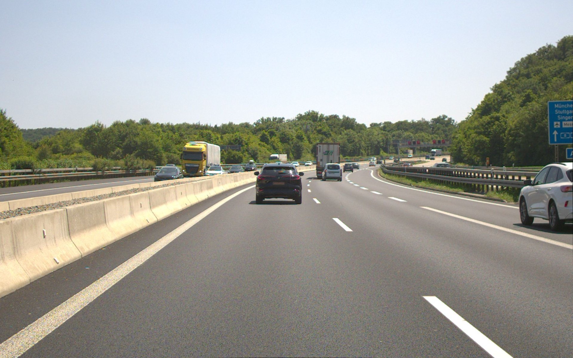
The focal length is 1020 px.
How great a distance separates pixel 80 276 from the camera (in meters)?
13.9

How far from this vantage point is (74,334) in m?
9.28

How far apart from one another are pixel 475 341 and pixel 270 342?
5.87ft

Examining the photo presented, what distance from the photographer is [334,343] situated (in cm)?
884

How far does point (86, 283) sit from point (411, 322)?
16.2ft

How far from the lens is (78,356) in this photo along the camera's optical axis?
8.18m

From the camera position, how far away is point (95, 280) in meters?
13.4

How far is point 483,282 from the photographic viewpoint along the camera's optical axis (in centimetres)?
1333

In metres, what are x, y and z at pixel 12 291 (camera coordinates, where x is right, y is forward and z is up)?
(-3.09, 11.61, -1.30)

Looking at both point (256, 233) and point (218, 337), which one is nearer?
point (218, 337)

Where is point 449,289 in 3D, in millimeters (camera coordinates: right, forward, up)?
(2057, 12779, -1418)

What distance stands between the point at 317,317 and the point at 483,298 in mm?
2583

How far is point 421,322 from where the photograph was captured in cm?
1009

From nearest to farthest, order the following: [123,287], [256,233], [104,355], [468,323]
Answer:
1. [104,355]
2. [468,323]
3. [123,287]
4. [256,233]

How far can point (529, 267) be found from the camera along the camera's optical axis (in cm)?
1569

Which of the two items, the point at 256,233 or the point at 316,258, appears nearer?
the point at 316,258

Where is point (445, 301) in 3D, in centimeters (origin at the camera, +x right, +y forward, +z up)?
(182, 1156, -142)

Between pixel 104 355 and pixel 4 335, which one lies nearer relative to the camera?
pixel 104 355

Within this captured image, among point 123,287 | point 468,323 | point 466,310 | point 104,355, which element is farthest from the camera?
point 123,287

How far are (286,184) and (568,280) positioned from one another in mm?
24682

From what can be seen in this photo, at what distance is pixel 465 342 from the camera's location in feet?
29.3

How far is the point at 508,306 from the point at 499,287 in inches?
74.6

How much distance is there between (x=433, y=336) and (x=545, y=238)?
532 inches
